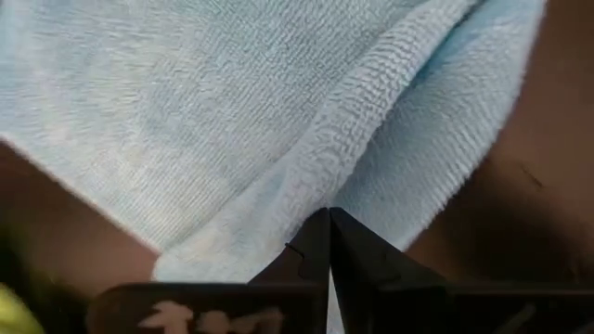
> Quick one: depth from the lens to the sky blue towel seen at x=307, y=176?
~118 millimeters.
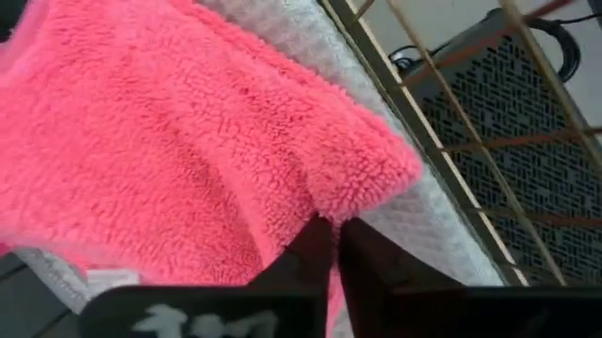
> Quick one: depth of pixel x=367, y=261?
~70 millimeters.
